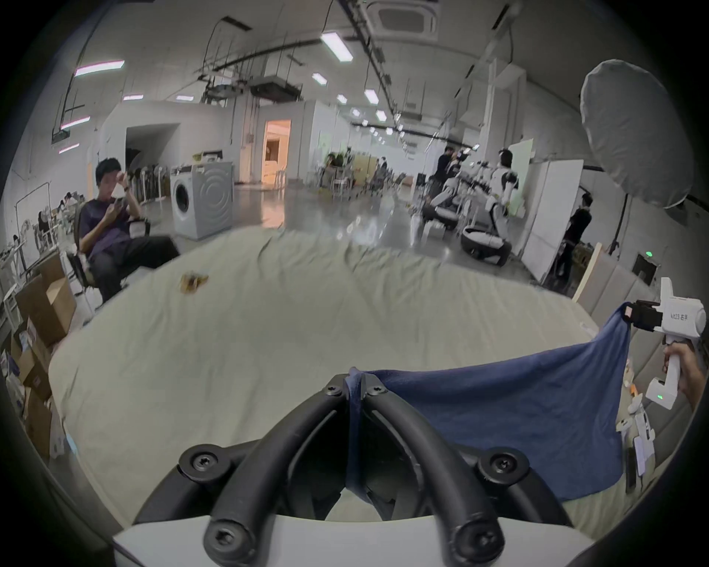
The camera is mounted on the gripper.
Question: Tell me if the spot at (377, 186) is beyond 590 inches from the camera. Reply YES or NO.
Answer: NO.

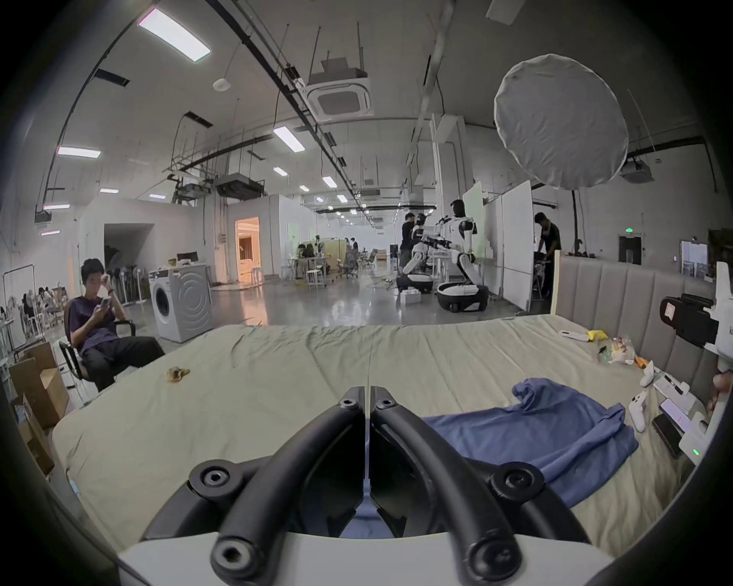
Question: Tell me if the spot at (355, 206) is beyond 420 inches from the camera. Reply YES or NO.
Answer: NO.

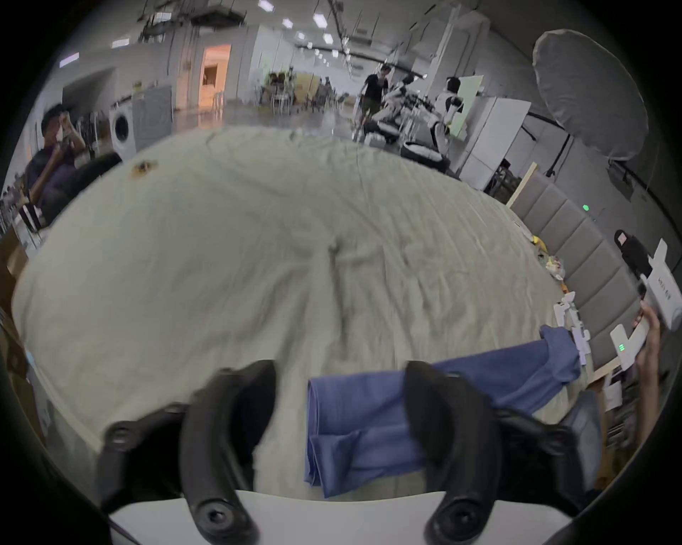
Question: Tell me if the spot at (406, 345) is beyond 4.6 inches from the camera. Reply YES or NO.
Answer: YES.

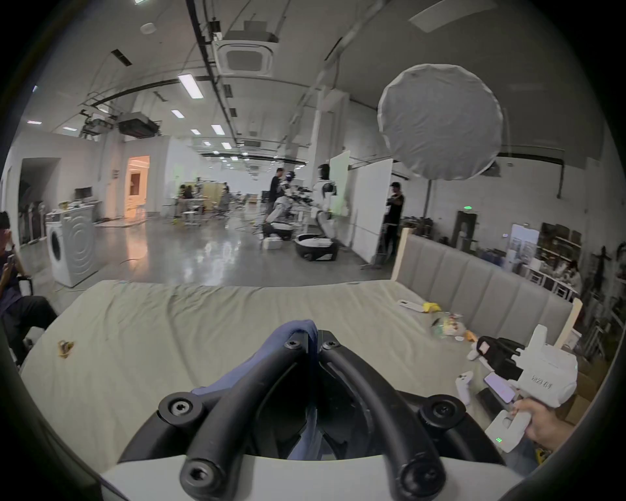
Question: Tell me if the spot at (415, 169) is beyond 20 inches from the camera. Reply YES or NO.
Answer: YES.

